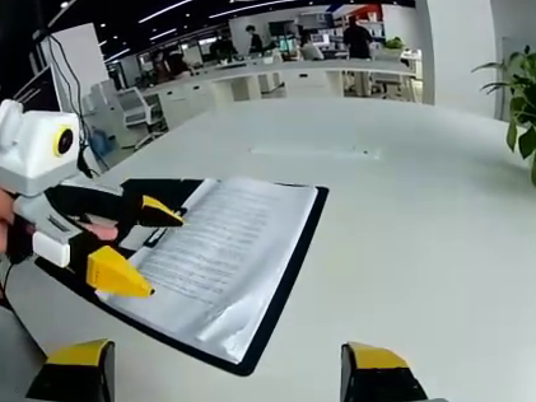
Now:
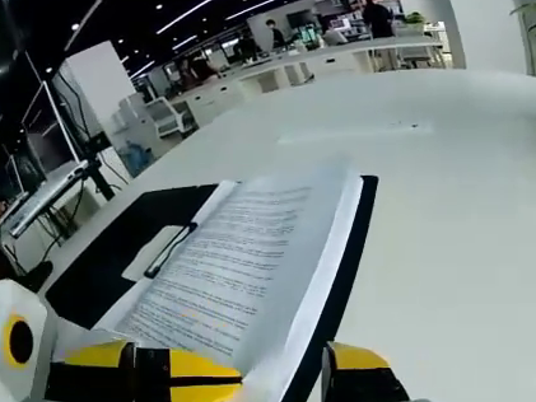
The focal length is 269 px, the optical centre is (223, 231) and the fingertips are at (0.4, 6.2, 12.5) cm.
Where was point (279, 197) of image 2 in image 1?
[255, 197]
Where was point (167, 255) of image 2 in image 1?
[163, 230]
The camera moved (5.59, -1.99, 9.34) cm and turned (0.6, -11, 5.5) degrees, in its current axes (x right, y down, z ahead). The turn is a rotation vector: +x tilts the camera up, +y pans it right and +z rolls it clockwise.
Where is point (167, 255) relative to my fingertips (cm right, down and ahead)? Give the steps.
In image 1: (163, 230)
Lens distortion: small
With the camera's turn undone = (163, 230) rotated by (-0.6, 11, -5.5) degrees = (216, 236)
Parallax in x = 216 - 167 = 49 px
Pixels from centre = 216 - 223 = -7 px
Depth = (focal length * move right - pixels from centre * move ahead) / parallax = (269 * 5.59 - (-7) * 9.34) / 49 = (1503.71 - (-65.38)) / 49 = 1569.09 / 49 = 32.0 cm
Right of the camera = (x - centre x) * depth / focal length = (167 - 223) * 32.0 / 269 = -6.7 cm
Down from the camera = (y - centre y) * depth / focal length = (255 - 231) * 32.0 / 269 = 2.9 cm
Offset = (right, down, depth) - fingertips = (-6.7, 2.9, 32.0) - (0.4, 6.2, 12.5) = (-7.1, -3.3, 19.5) cm
Between the fingers? no
